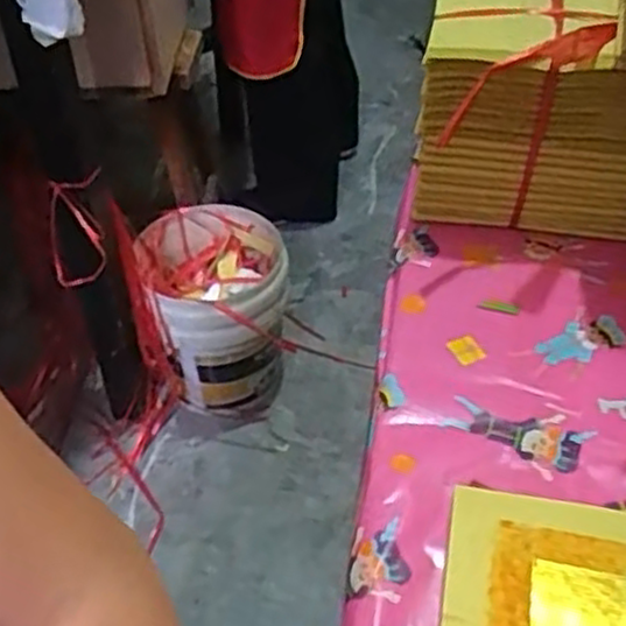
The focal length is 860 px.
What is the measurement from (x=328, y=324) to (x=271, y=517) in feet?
1.409

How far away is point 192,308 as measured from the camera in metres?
1.266

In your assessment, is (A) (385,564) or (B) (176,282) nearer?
(A) (385,564)

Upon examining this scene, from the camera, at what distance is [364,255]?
5.689ft

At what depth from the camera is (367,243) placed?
5.724ft

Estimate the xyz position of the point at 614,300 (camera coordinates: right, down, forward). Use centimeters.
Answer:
(19.3, -0.8, 55.2)

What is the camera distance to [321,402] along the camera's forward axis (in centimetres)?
149.3

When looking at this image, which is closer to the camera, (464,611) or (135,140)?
(464,611)

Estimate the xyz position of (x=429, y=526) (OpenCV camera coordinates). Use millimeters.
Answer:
(60, 110, 444)

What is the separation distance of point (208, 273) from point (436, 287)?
0.886 meters

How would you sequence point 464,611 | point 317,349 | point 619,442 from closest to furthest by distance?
1. point 464,611
2. point 619,442
3. point 317,349

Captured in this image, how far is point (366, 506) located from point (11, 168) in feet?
2.799

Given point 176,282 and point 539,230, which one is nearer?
point 539,230

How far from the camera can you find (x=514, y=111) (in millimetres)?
544

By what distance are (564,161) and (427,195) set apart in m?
0.094

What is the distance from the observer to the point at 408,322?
54.8 centimetres

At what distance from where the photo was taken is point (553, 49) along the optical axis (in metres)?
0.503

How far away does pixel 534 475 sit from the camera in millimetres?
464

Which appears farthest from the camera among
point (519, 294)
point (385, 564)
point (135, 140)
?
point (135, 140)

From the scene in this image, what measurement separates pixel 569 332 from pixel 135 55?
0.925 meters

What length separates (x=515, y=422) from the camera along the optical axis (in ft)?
1.591

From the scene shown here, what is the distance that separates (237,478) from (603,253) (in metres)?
0.909

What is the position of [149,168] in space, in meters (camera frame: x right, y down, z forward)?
(-0.359, -0.318, 1.872)
